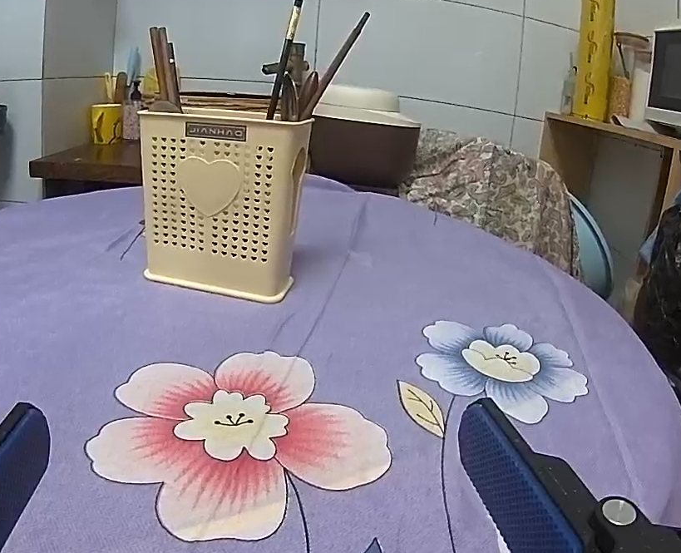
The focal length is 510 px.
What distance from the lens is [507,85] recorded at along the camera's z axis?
1.367m

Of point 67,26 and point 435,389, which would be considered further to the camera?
point 67,26

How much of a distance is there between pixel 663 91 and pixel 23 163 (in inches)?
58.80

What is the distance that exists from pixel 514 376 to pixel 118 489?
286mm

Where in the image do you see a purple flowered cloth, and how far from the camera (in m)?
(86, 322), 0.359 m

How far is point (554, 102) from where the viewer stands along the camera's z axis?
4.546 ft

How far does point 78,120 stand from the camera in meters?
1.146

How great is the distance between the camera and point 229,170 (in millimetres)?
400

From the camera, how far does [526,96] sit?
1.379 metres

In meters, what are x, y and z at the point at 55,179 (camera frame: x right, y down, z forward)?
(-0.647, -0.223, 1.026)

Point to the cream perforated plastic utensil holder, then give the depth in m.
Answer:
[224,204], 0.412 m

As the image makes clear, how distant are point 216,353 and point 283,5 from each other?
1.223 metres

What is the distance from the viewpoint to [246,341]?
37.3 centimetres

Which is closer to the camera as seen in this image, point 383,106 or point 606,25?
point 383,106

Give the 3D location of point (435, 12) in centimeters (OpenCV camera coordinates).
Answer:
(29.1, -72.9, 129.0)

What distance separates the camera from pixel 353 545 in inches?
8.37

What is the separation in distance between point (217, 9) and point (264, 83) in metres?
0.256

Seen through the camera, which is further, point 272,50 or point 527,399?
point 272,50

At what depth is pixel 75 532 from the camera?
0.186 metres
